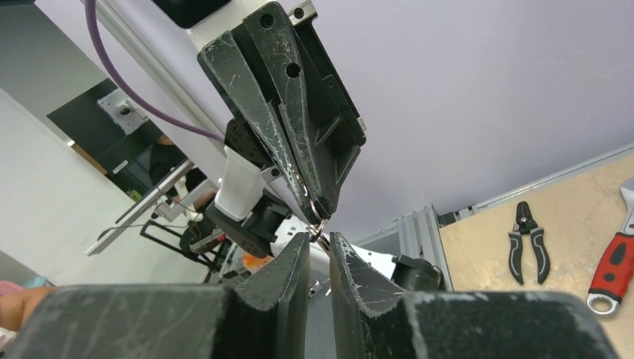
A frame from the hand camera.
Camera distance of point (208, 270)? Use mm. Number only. 3033
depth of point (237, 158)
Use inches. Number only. 14.6
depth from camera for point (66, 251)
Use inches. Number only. 85.3
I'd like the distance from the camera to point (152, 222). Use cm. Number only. 234.5
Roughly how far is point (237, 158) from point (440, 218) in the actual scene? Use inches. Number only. 21.5
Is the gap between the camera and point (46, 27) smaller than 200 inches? Yes.
